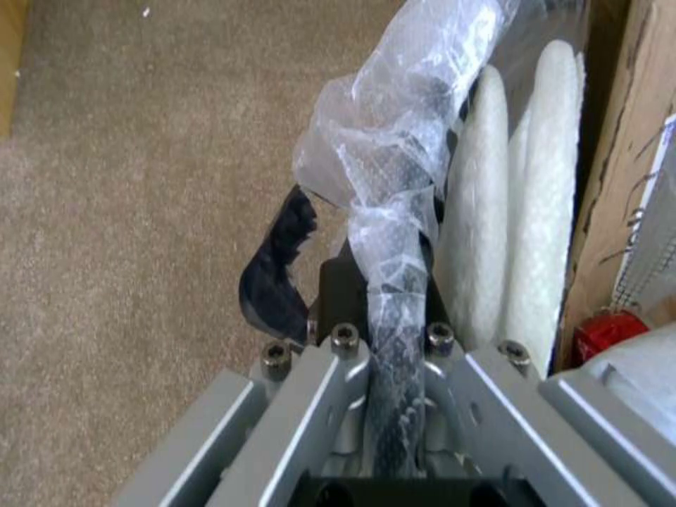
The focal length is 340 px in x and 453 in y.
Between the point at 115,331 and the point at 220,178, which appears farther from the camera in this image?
the point at 220,178

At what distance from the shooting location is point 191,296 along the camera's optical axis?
0.41 meters

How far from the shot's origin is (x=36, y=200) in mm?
390

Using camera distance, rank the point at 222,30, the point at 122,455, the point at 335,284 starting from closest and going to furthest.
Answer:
the point at 335,284, the point at 122,455, the point at 222,30

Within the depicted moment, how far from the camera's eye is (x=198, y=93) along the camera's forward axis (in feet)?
1.58

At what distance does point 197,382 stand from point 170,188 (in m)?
0.19

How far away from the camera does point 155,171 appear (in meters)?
0.43

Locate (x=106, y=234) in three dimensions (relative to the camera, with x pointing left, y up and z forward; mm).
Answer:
(270, 19, 399)

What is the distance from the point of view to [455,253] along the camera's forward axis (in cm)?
11.9

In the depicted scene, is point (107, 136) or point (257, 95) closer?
point (107, 136)

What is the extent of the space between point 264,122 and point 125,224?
0.21 metres

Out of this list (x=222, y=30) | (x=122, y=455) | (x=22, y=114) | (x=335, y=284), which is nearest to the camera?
(x=335, y=284)

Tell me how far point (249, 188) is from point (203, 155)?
6.9cm

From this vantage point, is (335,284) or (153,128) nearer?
(335,284)

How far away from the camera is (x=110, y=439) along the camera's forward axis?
0.35 metres

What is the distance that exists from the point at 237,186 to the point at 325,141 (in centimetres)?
36.5

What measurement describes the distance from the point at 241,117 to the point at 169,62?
12.0 centimetres

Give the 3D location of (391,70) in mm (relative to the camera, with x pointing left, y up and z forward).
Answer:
(-18, 47, 115)

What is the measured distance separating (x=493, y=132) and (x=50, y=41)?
0.58 meters

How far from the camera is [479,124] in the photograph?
11.1 cm

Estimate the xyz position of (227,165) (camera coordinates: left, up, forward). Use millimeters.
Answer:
(147, 92, 462)

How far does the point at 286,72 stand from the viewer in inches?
20.87

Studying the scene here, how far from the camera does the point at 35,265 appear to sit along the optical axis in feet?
1.22
